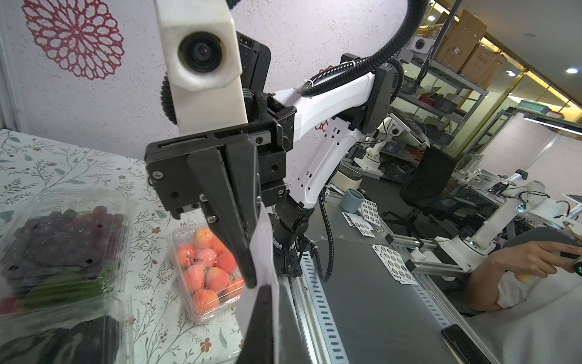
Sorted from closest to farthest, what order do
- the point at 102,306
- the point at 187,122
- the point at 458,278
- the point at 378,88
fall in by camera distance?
the point at 187,122 → the point at 102,306 → the point at 378,88 → the point at 458,278

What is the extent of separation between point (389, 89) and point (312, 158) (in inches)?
7.09

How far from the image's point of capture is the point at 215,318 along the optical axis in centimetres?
35.8

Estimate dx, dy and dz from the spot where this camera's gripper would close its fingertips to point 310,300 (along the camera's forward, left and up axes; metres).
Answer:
(0.356, -0.074, -0.200)

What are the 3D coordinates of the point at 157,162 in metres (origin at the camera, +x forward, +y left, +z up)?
(0.127, 0.075, 0.010)

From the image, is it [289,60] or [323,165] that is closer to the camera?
[323,165]

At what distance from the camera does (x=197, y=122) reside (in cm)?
13.9

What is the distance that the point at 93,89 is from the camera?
573 mm

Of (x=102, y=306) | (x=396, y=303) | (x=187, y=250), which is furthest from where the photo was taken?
(x=396, y=303)

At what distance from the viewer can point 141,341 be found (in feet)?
0.982

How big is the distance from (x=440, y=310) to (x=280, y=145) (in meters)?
0.725

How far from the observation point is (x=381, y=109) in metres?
0.372

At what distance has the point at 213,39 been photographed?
0.095 m

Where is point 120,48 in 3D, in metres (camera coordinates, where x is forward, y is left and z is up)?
(0.538, 0.414, 0.326)

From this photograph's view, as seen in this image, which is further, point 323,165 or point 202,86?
point 323,165

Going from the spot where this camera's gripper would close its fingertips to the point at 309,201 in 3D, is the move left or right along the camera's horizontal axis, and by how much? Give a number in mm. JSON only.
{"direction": "right", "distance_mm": 72}

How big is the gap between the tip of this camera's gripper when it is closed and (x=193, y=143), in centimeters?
10.1

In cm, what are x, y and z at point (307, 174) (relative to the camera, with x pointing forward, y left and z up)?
(43.5, -6.4, 1.0)

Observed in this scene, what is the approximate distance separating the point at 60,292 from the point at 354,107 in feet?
1.634

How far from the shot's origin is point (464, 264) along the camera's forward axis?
0.786 metres

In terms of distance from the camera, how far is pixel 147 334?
308 mm

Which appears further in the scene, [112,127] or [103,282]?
[112,127]

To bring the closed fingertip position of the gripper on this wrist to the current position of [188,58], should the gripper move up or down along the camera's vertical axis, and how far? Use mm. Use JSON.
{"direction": "up", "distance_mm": 105}

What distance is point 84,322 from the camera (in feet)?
0.787

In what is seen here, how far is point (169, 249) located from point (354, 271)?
483 mm

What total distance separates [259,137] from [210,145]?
40mm

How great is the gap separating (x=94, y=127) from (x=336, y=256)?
81.8 cm
